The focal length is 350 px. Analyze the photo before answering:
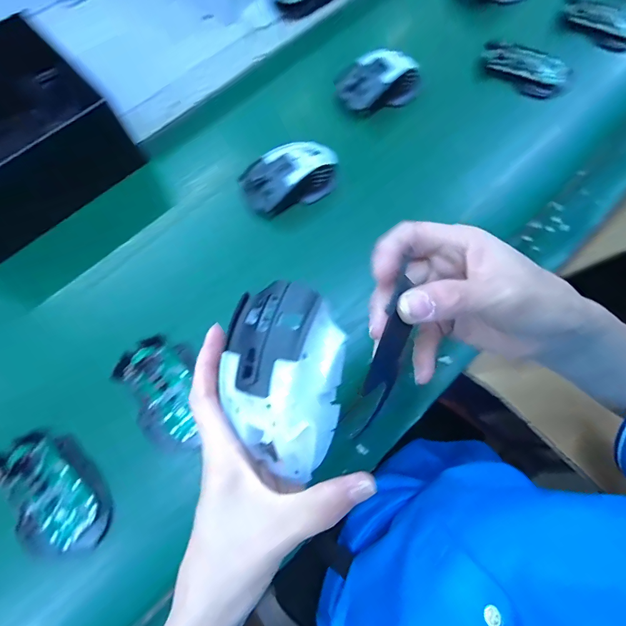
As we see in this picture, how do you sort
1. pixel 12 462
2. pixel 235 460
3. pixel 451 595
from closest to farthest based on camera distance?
pixel 235 460, pixel 451 595, pixel 12 462

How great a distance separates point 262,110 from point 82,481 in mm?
581

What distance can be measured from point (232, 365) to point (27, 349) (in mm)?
662

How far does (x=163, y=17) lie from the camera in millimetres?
508

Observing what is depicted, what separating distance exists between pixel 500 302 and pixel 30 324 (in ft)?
2.54

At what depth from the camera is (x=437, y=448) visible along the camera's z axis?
44.7 centimetres

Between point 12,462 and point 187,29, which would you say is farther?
point 187,29

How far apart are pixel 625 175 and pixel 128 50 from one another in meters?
0.68

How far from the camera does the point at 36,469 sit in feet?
1.04

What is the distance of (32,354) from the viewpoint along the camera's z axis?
0.66 meters

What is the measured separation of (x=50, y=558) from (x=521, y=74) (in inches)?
28.90

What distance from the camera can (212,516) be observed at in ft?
0.59

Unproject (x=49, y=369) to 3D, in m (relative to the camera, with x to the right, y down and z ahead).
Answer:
(-0.500, 0.107, 0.666)

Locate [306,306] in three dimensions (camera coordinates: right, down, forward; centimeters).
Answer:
(-0.4, -0.4, 19.3)

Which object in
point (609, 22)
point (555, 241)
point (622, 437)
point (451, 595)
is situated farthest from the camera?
point (609, 22)

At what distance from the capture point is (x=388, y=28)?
0.52m

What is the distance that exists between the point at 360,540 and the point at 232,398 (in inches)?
11.11

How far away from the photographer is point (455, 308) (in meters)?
0.17

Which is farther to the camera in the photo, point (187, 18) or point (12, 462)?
point (187, 18)

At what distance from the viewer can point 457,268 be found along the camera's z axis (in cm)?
19.6

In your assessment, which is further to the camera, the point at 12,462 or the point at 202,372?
the point at 12,462

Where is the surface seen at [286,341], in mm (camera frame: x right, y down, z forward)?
(-14, 15, 185)

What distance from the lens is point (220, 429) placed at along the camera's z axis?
196 millimetres
